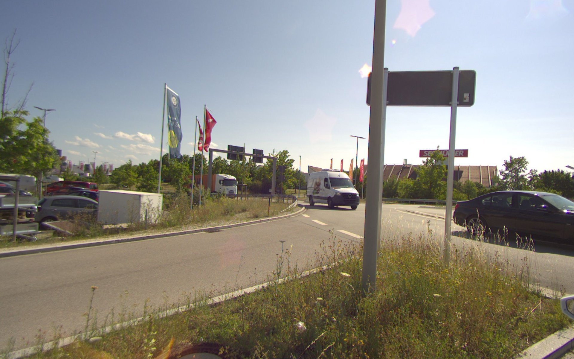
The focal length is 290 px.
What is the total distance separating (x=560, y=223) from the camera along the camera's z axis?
764 cm

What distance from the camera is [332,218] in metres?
12.5

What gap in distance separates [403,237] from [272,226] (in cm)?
409

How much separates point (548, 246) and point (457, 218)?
8.62 feet

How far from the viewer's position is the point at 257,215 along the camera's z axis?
13.1 m

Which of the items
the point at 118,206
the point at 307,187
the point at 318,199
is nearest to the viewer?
the point at 118,206

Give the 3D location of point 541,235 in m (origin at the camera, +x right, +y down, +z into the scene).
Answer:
(6.67, 1.36, 7.77)

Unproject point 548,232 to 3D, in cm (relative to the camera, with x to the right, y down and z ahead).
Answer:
(676, 127, 768)

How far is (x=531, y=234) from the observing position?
8.00 meters

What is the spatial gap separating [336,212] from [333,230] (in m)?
6.19

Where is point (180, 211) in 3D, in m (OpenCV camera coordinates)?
(-4.51, 1.17, 12.23)

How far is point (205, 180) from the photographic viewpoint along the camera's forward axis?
2006 inches

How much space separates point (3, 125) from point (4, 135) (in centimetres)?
26

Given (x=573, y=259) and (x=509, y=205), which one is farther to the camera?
(x=509, y=205)

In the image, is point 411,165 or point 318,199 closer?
point 318,199

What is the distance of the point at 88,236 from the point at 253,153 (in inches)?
1514

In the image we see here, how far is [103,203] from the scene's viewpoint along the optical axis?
45.5 feet

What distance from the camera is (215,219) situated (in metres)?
11.2

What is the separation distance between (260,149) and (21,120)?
3992 centimetres

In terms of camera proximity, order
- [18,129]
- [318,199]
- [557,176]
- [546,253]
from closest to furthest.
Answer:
1. [546,253]
2. [18,129]
3. [318,199]
4. [557,176]

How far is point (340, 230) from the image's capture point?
9.12 metres

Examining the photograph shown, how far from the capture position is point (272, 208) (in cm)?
1679

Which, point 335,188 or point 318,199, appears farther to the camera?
point 318,199
